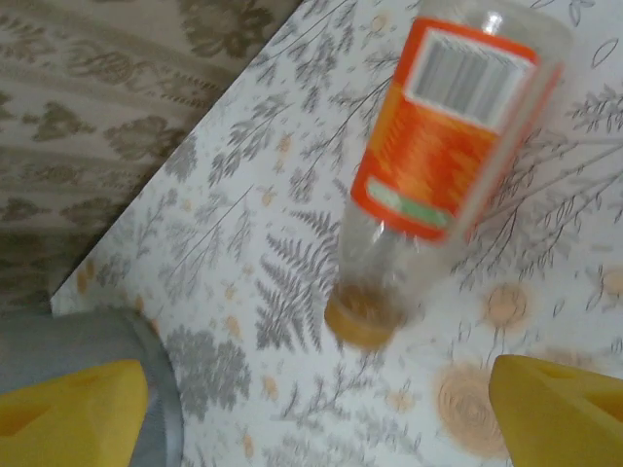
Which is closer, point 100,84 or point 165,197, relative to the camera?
point 100,84

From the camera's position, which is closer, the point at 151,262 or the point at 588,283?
the point at 588,283

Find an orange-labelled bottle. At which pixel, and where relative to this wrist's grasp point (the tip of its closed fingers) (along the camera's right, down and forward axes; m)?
(448, 146), offset (0.048, -0.067, 0.044)

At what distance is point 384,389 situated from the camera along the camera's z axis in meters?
0.224

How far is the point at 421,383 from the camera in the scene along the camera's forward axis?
0.684ft

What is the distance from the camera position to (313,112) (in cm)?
25.1

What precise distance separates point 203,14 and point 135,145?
0.151m

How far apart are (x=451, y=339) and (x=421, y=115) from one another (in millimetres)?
119

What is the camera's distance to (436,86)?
0.440ft

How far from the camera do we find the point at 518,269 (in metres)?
0.176

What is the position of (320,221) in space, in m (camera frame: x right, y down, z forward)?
(0.004, -0.008, 0.251)

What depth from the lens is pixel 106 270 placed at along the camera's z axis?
1.553 ft

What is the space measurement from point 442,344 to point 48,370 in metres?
0.310

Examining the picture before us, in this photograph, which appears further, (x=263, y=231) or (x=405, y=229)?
(x=263, y=231)

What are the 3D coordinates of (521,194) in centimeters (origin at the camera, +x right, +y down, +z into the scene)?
(9.6, -1.8, 17.4)

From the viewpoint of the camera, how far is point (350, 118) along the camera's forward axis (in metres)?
0.233

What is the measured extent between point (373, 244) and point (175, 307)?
269mm

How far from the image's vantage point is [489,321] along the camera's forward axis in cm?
18.5
